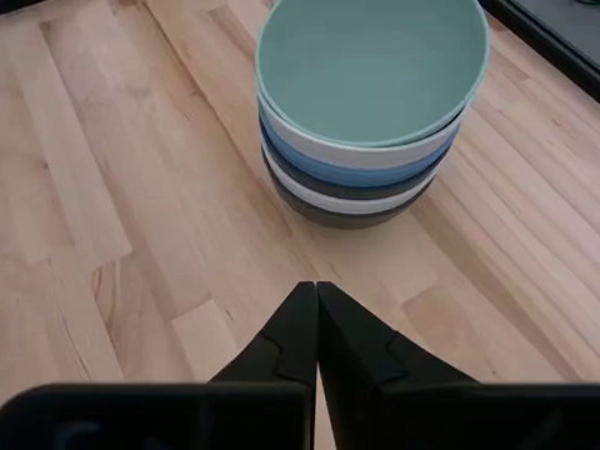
Determine whether pixel x=221, y=325 or pixel x=195, y=150 is closer to the camera. pixel x=221, y=325
Could you estimate how far pixel x=339, y=98 is from the camera? Use cm. A rough figure will do. Digits only. 32
Looking from the camera, how much further away is pixel x=113, y=103 than pixel x=439, y=68? Use cm. A rough figure will do. Digits only. 16
Is pixel x=374, y=26 less than 10 cm out from the lens? Reply YES or NO. NO
